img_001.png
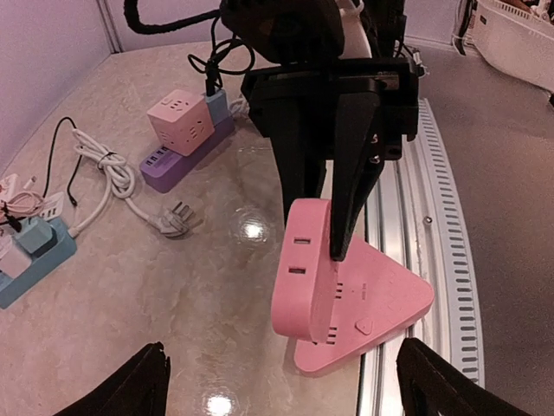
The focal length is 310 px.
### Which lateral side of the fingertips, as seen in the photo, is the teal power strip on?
left

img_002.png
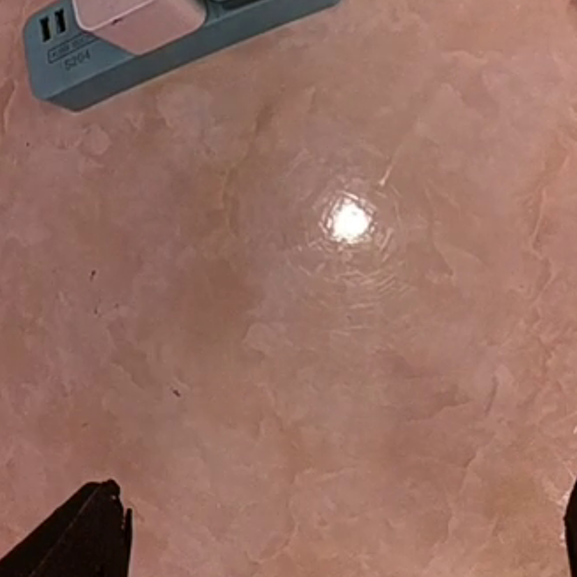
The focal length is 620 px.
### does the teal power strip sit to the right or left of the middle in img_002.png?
left

